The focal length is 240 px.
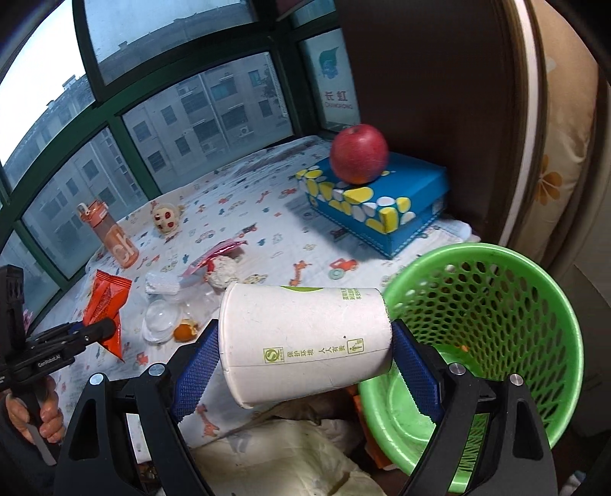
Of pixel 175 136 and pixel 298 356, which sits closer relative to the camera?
pixel 298 356

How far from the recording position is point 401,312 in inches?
9.99

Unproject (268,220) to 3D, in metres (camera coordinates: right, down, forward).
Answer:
(-0.076, -0.083, 0.482)

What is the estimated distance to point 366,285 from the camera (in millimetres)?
300

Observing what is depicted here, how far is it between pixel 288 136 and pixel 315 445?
0.967 metres

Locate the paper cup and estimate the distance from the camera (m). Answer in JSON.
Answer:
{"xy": [305, 343], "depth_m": 0.100}

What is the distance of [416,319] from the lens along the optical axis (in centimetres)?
30.3

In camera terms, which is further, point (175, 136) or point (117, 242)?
point (175, 136)

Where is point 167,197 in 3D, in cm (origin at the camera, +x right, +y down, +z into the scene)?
(-47.0, -21.3, 68.6)

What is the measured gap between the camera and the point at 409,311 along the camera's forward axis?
27.1cm

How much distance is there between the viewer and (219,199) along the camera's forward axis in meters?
0.632

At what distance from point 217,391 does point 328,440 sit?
236mm

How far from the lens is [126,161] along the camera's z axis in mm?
567

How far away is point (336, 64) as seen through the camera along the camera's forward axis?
2.422ft

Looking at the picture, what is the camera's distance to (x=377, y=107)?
0.350m

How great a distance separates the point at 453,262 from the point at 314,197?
24.6cm

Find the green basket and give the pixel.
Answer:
(535,305)

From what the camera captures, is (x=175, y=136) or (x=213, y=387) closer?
(x=213, y=387)

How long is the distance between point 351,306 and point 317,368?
0.115 feet
